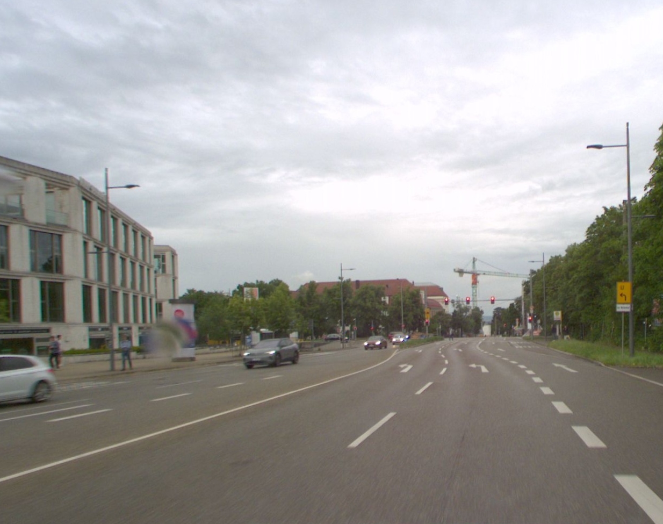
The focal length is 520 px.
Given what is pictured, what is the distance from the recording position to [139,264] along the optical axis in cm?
7368

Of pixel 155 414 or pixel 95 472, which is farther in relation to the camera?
pixel 155 414

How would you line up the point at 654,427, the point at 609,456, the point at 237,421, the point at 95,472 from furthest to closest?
the point at 237,421, the point at 654,427, the point at 95,472, the point at 609,456

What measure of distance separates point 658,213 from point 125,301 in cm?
5855

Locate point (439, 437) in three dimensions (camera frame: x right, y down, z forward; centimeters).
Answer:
(160, 252, 726)

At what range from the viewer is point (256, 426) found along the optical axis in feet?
29.1

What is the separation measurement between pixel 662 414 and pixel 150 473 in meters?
8.30

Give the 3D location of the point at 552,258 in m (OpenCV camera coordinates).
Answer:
(31.84, -0.87, 70.37)

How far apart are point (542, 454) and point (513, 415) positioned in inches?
120

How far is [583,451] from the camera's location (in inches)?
234

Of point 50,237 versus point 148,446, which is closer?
point 148,446

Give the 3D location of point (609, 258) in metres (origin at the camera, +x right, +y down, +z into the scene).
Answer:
(24.90, -0.56, 42.83)

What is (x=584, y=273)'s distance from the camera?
4728 cm

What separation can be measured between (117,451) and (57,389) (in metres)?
11.2

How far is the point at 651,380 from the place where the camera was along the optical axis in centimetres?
1455

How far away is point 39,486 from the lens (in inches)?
237

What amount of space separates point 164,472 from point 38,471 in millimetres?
1485

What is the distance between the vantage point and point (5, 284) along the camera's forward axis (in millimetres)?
45988

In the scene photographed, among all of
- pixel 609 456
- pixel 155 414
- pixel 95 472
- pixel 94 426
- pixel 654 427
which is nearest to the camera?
pixel 609 456

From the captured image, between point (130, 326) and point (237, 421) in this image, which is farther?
point (130, 326)

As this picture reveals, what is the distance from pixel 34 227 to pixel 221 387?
36590mm

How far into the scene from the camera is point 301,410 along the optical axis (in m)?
10.4

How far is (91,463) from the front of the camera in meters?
6.84
